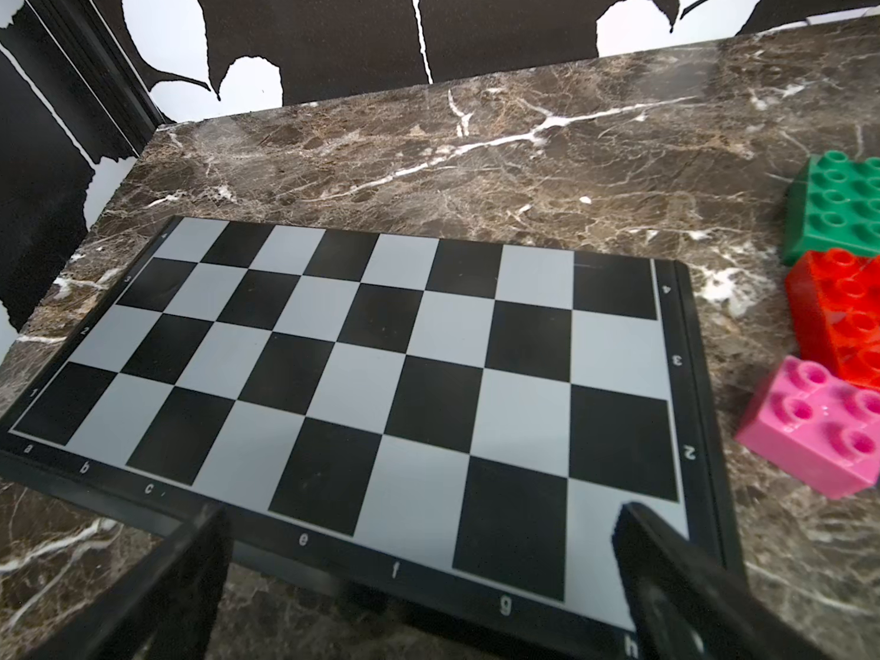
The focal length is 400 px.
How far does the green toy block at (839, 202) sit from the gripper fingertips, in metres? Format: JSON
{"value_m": 0.242}
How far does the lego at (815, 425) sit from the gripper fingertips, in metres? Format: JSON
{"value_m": 0.141}
